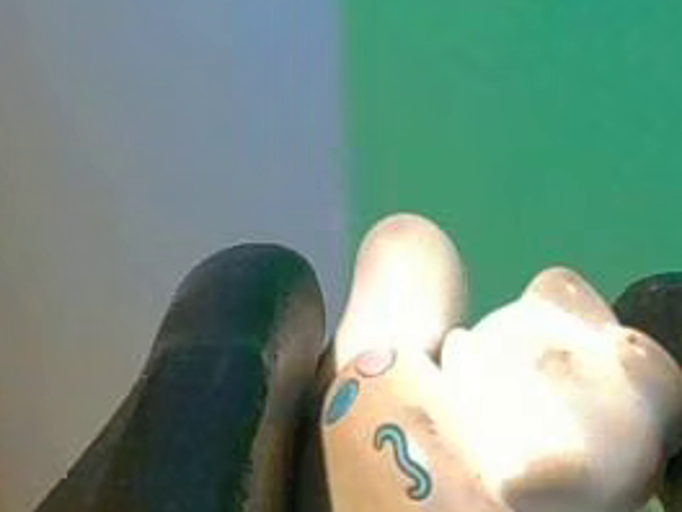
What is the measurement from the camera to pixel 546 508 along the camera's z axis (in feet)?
0.254

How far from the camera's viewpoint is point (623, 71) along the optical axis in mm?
163

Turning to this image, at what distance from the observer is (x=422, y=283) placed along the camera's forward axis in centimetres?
9.4

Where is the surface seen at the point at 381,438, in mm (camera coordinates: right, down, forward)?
(3, 14, 79)

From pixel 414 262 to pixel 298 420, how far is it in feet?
0.067

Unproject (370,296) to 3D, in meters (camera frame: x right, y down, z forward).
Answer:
(0.002, 0.004, 0.094)

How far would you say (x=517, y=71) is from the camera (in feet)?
0.604

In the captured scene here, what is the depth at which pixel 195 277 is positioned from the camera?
0.305ft

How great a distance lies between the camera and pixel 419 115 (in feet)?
0.705

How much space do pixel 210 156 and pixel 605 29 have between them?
176 millimetres

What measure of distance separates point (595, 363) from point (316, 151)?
0.187m

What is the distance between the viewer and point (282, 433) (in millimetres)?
79

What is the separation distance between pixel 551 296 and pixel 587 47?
90mm

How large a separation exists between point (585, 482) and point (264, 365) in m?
0.026

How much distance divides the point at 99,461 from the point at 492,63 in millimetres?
138

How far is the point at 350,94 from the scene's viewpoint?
0.234 meters

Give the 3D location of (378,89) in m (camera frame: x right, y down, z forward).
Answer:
(0.008, -0.037, 0.224)

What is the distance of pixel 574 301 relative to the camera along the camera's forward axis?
0.289 ft
